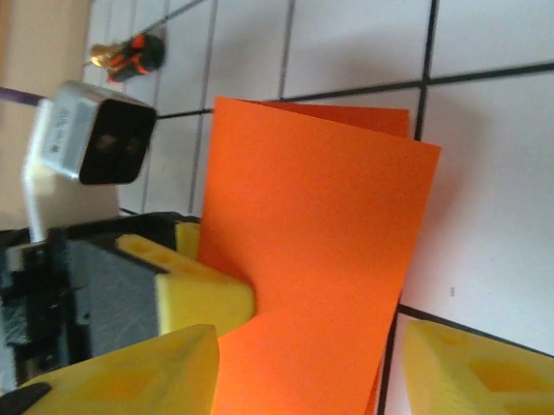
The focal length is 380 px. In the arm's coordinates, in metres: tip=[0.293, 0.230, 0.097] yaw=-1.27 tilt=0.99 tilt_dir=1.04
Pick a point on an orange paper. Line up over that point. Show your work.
Orange paper: at (318, 188)
Where the gripper would land: (460, 315)
Offset right in the image ≈ -0.029 m
Offset up in the image ≈ 0.050 m
Image right, in the arm's axes = (cos(yaw), sin(yaw)) = (cos(-1.27), sin(-1.27)) = (0.296, -0.955)
Image up, in the arm's axes = (-sin(yaw), cos(yaw)) = (0.955, 0.296)
Move = offset right × image right + offset up × image up = -0.029 × (0.296, -0.955) + 0.050 × (0.955, 0.296) = (0.039, 0.042) m
Goal = tip + move = (0.293, 0.230) + (0.039, 0.042) = (0.332, 0.272) m
Distance to move = √(0.039² + 0.042²) = 0.057 m
Already lined up (within 0.02 m)? 0.057 ≥ 0.02, so no
